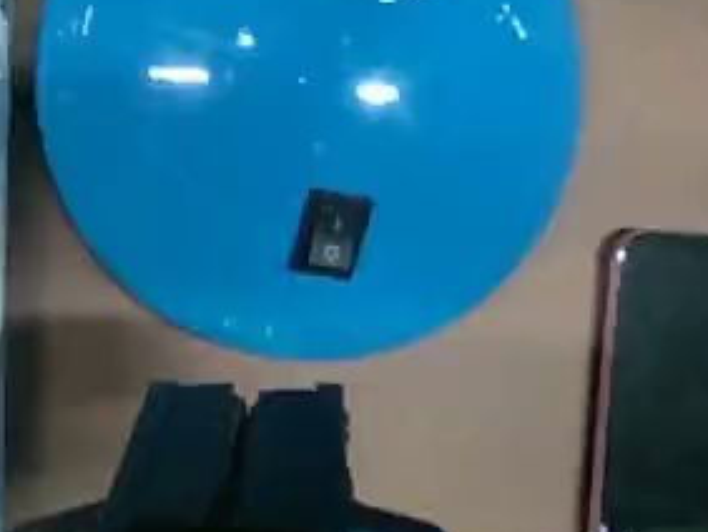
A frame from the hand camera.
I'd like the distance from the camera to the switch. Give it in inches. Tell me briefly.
Around 8 inches.
